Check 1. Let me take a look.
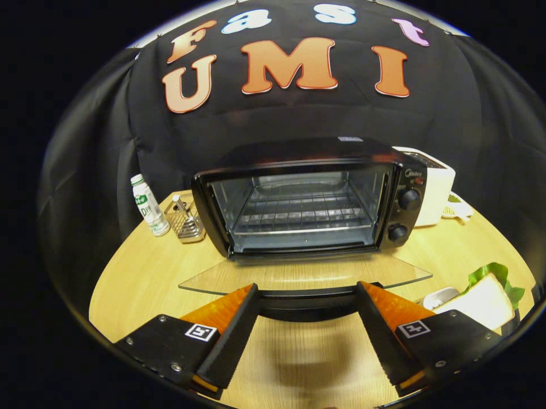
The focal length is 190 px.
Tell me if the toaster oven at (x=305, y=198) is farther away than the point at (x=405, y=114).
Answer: nope
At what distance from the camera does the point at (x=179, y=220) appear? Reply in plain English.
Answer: Estimated at 385 millimetres.
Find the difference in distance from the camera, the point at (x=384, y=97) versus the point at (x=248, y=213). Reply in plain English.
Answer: 122 millimetres.
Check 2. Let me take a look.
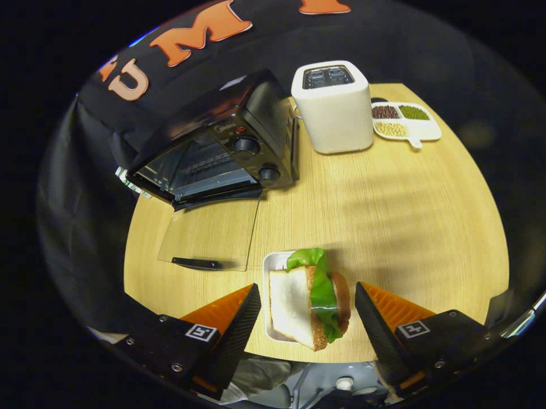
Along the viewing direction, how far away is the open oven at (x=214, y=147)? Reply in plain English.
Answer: The camera is 456 millimetres from the open oven at (x=214, y=147).
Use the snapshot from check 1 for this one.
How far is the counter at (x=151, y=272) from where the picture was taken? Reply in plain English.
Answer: That's 297 millimetres.
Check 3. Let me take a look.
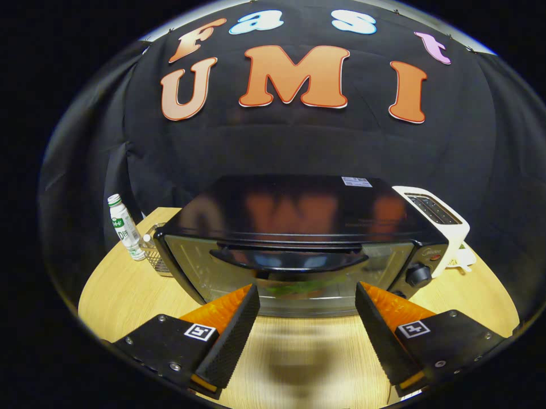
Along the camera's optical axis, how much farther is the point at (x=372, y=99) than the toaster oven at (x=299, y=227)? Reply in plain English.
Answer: The point at (x=372, y=99) is 272 millimetres farther back.
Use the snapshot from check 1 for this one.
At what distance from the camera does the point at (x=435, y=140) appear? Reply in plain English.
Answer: Around 512 millimetres.
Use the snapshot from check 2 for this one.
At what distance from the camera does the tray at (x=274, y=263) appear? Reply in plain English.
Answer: Its depth is about 281 millimetres.
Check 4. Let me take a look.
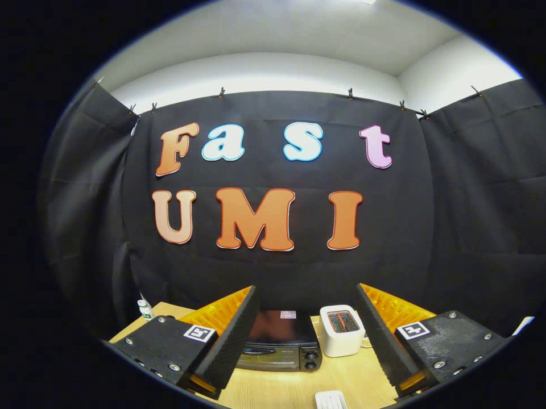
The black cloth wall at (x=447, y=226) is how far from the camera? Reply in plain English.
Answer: Approximately 627 millimetres.
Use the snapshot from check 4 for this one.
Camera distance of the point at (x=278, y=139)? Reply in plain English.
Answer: Looks like 833 millimetres.
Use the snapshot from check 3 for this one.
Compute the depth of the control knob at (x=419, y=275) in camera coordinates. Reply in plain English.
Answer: 132 millimetres from the camera.
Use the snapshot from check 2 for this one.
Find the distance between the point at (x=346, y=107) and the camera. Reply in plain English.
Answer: Estimated at 233 millimetres.
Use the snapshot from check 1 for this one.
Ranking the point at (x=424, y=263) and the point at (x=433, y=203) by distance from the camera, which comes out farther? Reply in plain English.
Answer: The point at (x=433, y=203), by depth.
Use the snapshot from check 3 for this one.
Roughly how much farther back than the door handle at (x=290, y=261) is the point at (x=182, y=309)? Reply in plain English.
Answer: Estimated 109 millimetres.
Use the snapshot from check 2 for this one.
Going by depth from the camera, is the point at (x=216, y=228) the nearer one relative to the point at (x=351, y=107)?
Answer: nope
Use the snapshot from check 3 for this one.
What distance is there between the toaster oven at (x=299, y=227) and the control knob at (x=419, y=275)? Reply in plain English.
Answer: They're about 140 millimetres apart.
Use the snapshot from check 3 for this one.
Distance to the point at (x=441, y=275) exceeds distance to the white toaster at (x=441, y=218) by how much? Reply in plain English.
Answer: Close to 40 millimetres.
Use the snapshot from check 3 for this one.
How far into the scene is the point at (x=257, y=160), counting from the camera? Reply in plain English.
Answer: That's 616 millimetres.
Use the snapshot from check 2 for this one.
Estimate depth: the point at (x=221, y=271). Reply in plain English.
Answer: 322 millimetres from the camera.
